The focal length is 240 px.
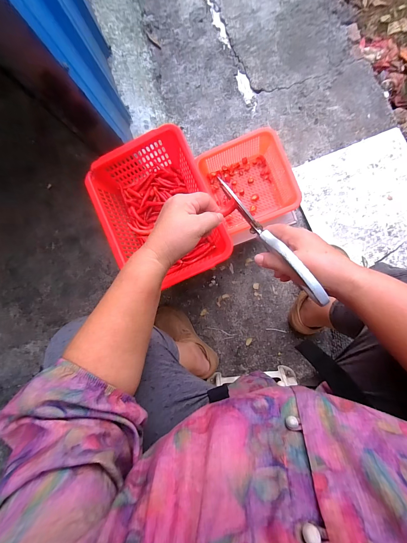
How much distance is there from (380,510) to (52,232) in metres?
0.961

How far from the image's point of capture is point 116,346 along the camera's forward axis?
263 millimetres

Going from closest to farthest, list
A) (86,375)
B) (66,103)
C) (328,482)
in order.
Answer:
(328,482) → (86,375) → (66,103)

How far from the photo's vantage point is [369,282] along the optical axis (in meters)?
0.239

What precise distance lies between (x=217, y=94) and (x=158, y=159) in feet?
1.471

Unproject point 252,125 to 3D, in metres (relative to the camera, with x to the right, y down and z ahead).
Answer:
(0.157, -0.467, 0.765)

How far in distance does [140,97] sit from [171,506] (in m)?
0.950

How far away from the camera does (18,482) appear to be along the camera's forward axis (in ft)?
0.601

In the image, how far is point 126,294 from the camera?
10.66 inches

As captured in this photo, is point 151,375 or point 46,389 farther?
point 151,375

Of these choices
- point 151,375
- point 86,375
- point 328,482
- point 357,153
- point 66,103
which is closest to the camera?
point 328,482

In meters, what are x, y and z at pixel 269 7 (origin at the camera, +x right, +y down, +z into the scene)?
(0.216, -0.866, 0.784)

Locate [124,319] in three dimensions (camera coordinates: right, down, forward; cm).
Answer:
(-8.8, 5.4, 26.7)

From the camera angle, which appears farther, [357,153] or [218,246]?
[357,153]

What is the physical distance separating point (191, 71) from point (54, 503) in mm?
1045

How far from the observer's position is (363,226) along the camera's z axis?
0.699 meters

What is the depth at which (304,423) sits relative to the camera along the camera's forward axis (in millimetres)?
209

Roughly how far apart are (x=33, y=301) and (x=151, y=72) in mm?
861

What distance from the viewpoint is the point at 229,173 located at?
1.721 feet

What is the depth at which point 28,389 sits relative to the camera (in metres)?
0.232

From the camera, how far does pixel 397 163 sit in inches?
27.83

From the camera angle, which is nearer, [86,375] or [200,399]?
[86,375]

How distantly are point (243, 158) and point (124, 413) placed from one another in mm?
511
